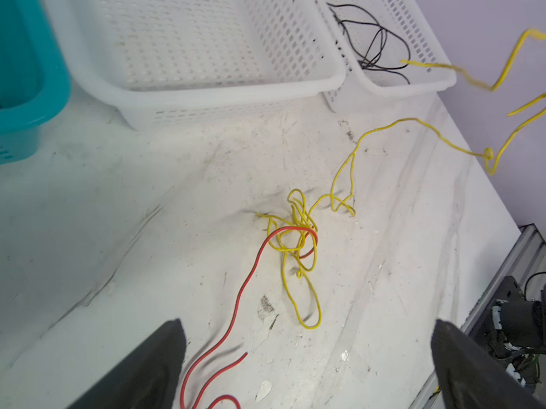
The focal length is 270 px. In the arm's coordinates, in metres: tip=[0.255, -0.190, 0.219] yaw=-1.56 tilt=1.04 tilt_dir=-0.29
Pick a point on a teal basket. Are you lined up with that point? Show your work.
Teal basket: pixel (0, 75)
Where the gripper would land, going straight down: (207, 343)
Gap right in the image ~ -0.215 m
Gap up in the image ~ 0.196 m
Image right, in the arm's axes = (cos(yaw), sin(yaw)) = (cos(-1.56), sin(-1.56)) = (0.011, -1.000)
Image up, in the arm's axes = (-sin(yaw), cos(yaw)) = (1.000, 0.011)
Move = gap right * image right + gap up * image up = -0.215 * (0.011, -1.000) + 0.196 * (1.000, 0.011) = (0.194, 0.217) m
Goal = tip + move = (0.255, -0.190) + (0.194, 0.217) = (0.449, 0.027) m
Length of the move = sqrt(0.194**2 + 0.217**2) = 0.291 m
Lined up (within 0.02 m)? 0.291 >= 0.02, so no
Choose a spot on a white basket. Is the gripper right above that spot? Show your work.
White basket: pixel (193, 35)
Where the gripper would land, going straight down: (207, 343)
Gap right in the image ~ -0.079 m
Gap up in the image ~ 0.336 m
Image right, in the arm's axes = (cos(yaw), sin(yaw)) = (cos(-1.56), sin(-1.56)) = (0.011, -1.000)
Image up, in the arm's axes = (-sin(yaw), cos(yaw)) = (1.000, 0.011)
Move = gap right * image right + gap up * image up = -0.079 * (0.011, -1.000) + 0.336 * (1.000, 0.011) = (0.335, 0.083) m
Goal = tip + move = (0.255, -0.190) + (0.335, 0.083) = (0.590, -0.107) m
Length of the move = sqrt(0.335**2 + 0.083**2) = 0.345 m
Lined up (within 0.02 m)? 0.345 >= 0.02, so no
